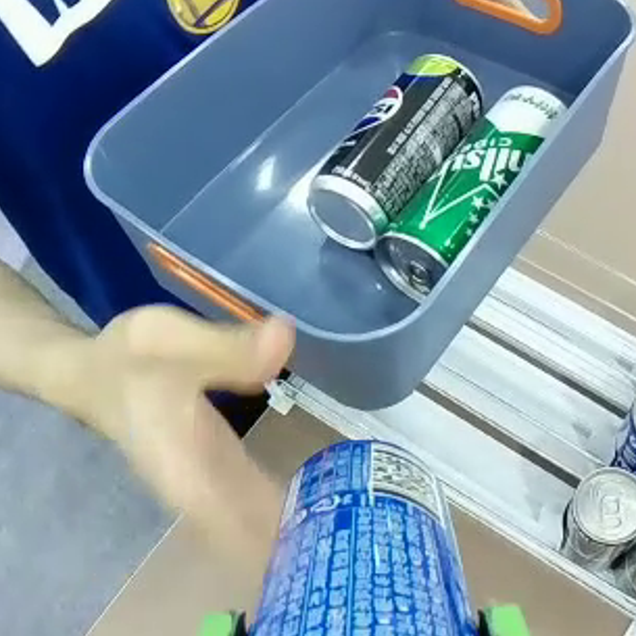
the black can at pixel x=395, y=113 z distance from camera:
40 cm.
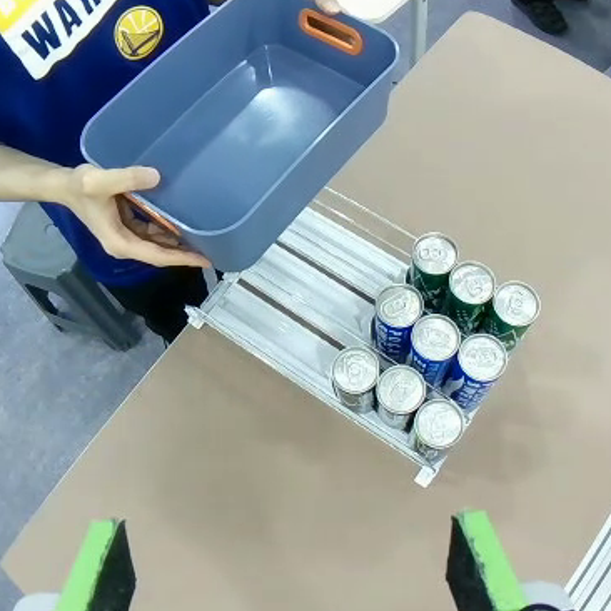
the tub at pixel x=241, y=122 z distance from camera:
62 cm.
